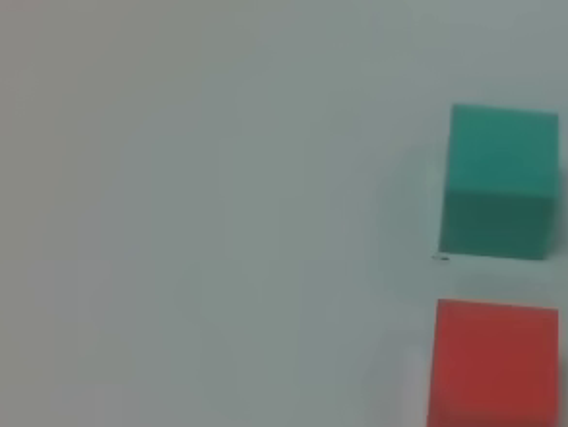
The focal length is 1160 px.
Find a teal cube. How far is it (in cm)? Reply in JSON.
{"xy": [499, 208], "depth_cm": 41.9}
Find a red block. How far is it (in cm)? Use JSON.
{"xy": [495, 350], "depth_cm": 37.3}
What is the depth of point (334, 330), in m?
0.418
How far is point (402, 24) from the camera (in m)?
0.523
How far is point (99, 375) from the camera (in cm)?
39.9
